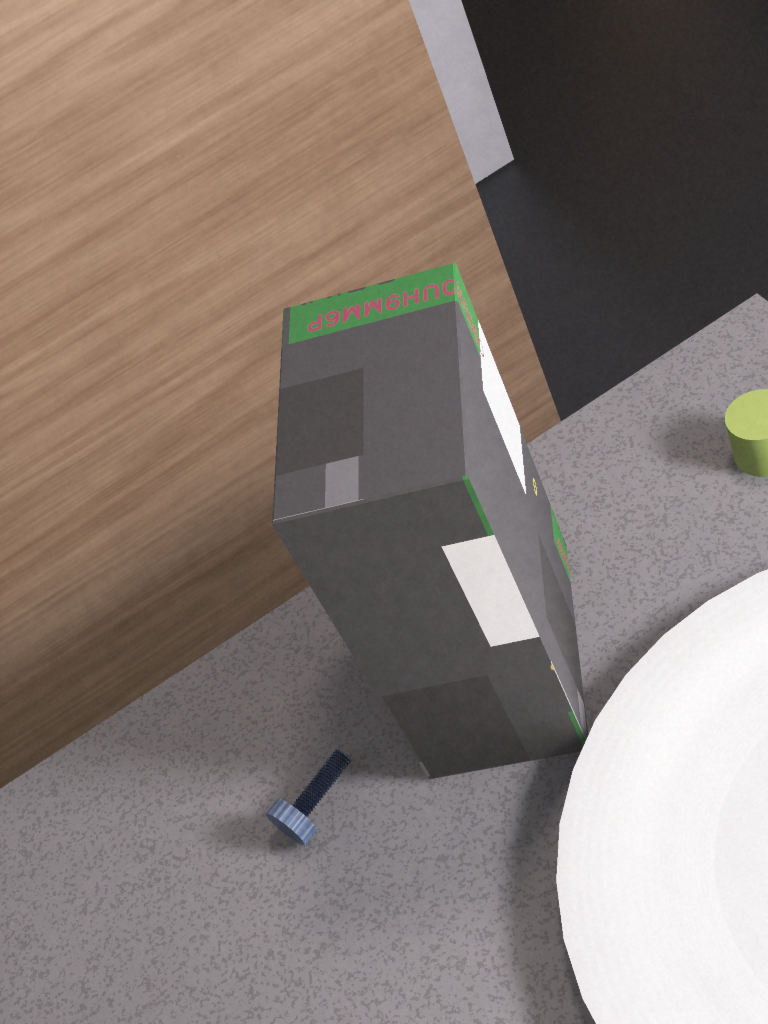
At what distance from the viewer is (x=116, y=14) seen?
0.834 meters

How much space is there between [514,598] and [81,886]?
0.227 m

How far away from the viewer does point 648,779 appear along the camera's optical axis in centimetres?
52.7

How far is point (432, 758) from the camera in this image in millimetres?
557

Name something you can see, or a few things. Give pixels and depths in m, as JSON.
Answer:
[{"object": "bolt", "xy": [307, 801], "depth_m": 0.567}]

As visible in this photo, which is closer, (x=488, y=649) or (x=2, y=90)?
(x=488, y=649)

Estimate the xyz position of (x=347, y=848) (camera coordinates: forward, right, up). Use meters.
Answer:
(0.562, -0.014, -0.126)

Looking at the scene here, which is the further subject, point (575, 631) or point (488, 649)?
point (575, 631)

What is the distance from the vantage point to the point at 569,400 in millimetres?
1618

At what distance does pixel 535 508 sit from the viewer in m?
0.557

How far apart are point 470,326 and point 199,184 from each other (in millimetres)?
460

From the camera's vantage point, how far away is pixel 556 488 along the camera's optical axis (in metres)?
0.640

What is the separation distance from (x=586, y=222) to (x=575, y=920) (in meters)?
1.392

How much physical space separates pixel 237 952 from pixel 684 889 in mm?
165

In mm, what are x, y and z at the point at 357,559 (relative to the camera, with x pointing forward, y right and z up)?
(469, -8, -15)

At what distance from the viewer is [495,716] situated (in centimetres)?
53.6

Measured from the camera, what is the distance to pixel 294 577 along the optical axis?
115.5 cm

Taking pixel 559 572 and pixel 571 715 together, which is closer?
pixel 571 715
